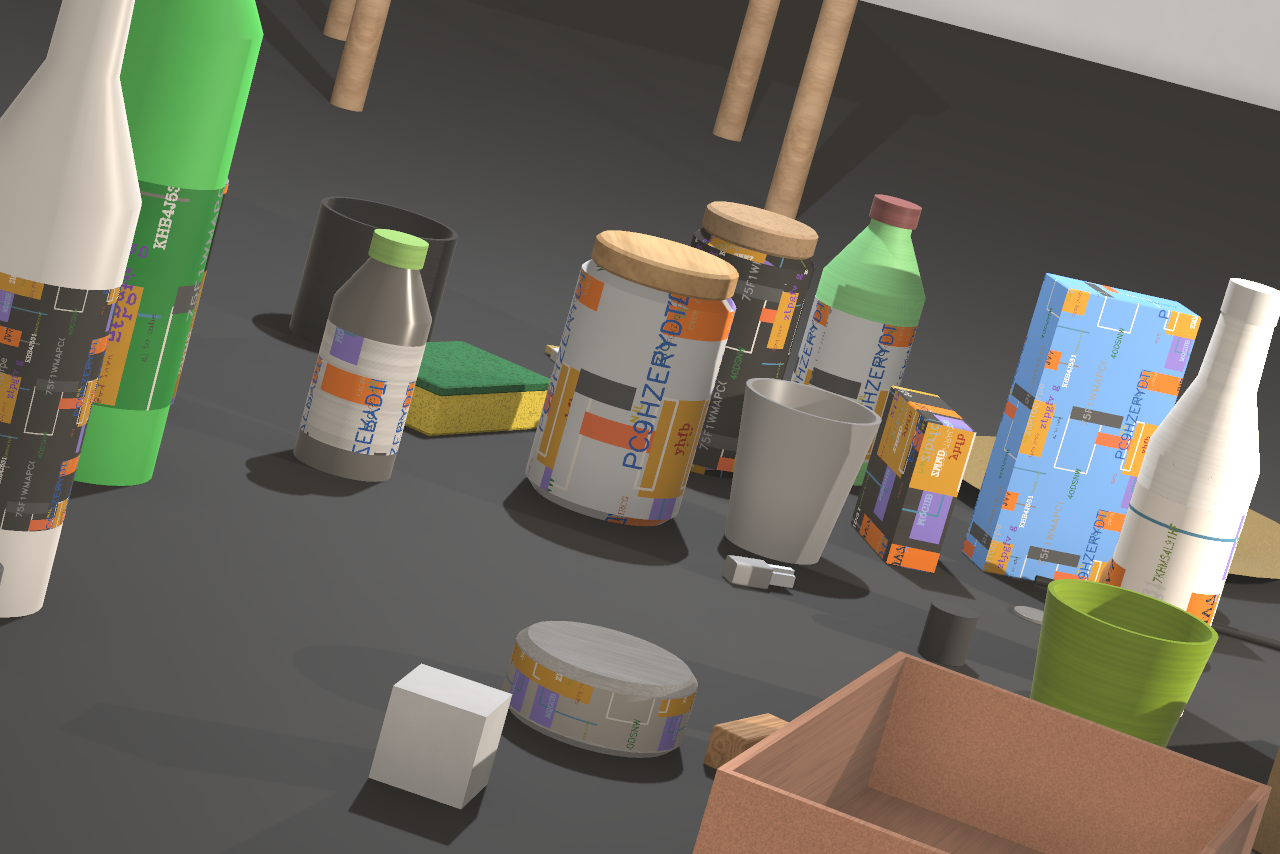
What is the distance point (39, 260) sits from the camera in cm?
160.5

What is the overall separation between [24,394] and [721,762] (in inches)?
13.92

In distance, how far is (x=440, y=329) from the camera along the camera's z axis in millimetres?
2449

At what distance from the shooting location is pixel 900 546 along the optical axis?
216.7cm

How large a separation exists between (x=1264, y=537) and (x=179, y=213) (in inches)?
35.04

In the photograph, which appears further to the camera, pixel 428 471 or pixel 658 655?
pixel 428 471

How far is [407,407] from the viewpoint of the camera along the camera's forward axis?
2.042 metres

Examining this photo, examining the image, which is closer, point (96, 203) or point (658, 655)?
point (96, 203)

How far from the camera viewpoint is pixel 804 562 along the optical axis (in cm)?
211.7

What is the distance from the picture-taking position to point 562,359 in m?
2.094

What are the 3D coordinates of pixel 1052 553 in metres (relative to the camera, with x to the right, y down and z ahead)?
(0.241, 0.074, 2.223)

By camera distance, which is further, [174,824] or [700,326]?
[700,326]

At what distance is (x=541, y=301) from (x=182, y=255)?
76.7cm

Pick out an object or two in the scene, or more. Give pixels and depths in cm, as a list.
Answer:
- bottle [1201,466]: 197.2 cm

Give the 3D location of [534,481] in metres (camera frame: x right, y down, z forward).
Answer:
(-0.058, 0.030, 2.104)

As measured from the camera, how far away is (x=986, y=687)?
1.717 metres

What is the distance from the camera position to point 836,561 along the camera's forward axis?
7.034 feet

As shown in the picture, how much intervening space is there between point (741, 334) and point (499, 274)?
1.549 feet
